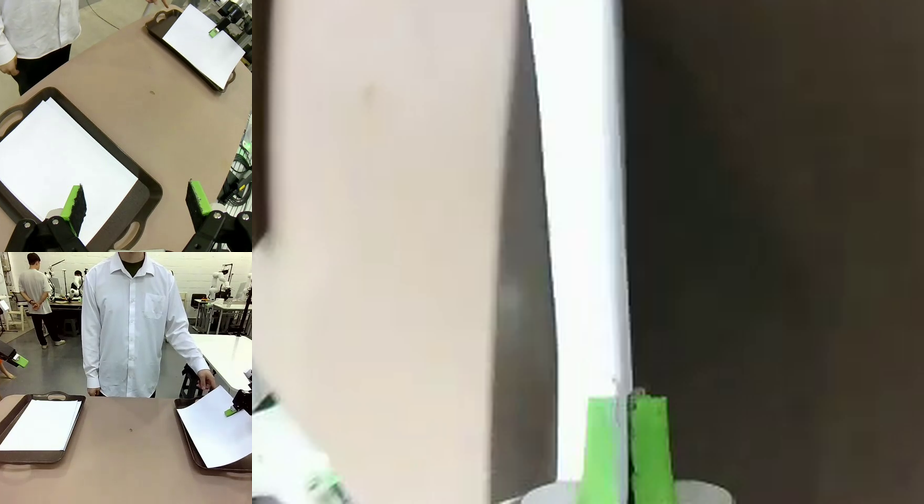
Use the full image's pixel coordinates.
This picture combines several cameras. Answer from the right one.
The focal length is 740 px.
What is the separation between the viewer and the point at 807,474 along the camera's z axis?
266mm

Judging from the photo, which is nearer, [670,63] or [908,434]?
[908,434]

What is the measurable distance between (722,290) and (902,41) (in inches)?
4.92

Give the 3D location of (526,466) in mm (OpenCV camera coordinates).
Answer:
(-32, 109, 363)

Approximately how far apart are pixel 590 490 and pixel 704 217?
0.616 feet

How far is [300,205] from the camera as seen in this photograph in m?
0.58

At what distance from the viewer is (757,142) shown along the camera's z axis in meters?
0.26

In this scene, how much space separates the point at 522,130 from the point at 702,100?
8.1cm

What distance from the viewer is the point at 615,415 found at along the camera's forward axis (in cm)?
12.9

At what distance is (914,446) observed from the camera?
222 millimetres

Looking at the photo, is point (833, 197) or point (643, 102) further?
point (643, 102)

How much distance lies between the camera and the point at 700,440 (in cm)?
31.7

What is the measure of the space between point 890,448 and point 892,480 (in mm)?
12

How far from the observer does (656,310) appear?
0.33 metres

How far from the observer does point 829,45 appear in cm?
22.5

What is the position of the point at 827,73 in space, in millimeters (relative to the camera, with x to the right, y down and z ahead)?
(78, -58, 228)

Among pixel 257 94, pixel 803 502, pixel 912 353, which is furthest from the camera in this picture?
pixel 257 94
